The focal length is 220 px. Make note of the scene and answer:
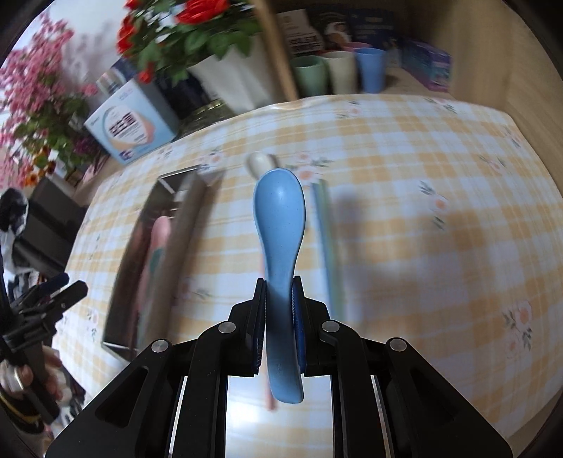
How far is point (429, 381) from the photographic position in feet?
0.14

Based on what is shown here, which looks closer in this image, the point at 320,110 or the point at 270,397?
the point at 270,397

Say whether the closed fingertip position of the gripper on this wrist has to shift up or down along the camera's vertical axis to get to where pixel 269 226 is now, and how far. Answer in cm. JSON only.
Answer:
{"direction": "up", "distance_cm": 4.1}

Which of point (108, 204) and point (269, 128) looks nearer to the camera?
point (269, 128)

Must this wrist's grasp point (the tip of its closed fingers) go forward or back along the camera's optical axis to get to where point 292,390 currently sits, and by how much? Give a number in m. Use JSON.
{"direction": "back", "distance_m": 0.042}

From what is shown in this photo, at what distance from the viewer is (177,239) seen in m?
0.25

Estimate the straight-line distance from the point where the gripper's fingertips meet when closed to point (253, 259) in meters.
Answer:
0.11

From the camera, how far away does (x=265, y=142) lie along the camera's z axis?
0.34 metres

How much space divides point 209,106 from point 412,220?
0.65 metres

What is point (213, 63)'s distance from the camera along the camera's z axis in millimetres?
287

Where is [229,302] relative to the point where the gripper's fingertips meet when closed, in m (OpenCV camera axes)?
(-0.052, 0.036, 0.091)

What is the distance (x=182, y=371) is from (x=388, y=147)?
33.1 centimetres

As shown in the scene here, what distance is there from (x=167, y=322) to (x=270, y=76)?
45.7 cm

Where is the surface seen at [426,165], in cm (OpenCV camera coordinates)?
(20.0, -9.3, 23.3)

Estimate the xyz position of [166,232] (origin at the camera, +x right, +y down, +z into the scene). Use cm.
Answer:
(-15.5, -0.2, 27.6)

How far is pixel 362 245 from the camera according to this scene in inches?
8.28

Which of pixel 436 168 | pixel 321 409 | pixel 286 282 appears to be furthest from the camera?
pixel 436 168

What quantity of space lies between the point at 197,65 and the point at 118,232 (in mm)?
359

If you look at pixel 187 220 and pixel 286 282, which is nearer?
pixel 286 282

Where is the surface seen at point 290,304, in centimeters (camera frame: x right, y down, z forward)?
(0.6, 3.5, 10.6)

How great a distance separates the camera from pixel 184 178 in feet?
1.04

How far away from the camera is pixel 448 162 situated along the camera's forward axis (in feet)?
0.73

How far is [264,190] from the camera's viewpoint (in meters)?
0.14

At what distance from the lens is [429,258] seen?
180 mm

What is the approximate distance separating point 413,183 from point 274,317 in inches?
9.15

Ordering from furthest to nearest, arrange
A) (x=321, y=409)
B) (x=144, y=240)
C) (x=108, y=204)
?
(x=108, y=204) → (x=144, y=240) → (x=321, y=409)

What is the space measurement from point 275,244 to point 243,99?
383 mm
